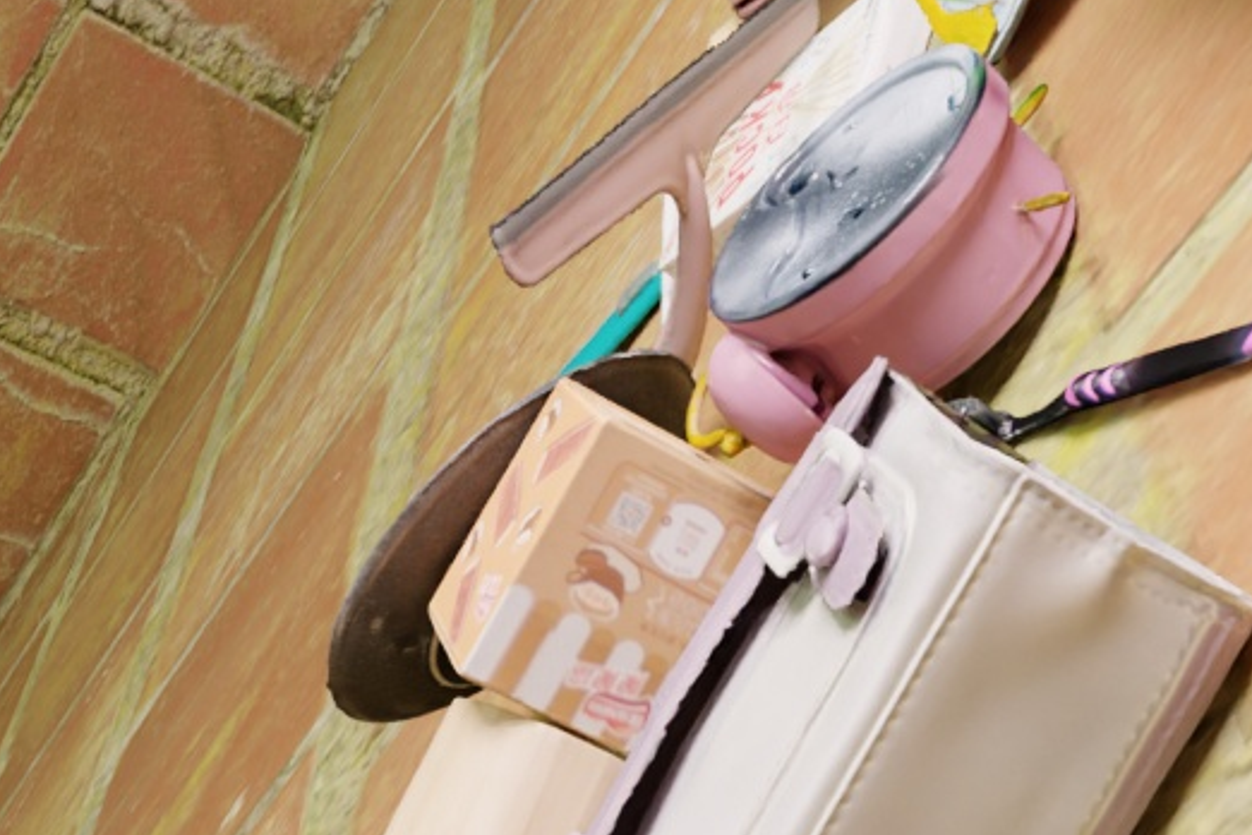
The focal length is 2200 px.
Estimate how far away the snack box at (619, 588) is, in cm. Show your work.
Edge pixels: (676, 435), (519, 707)
Physical size: about 10.5 cm
Size in pixels = sqrt((676 - 519)^2 + (707 - 435)^2) = 314 px
Depth = focal length * physical size / size in pixels = 2200 * 10.5 / 314 = 73.6 cm
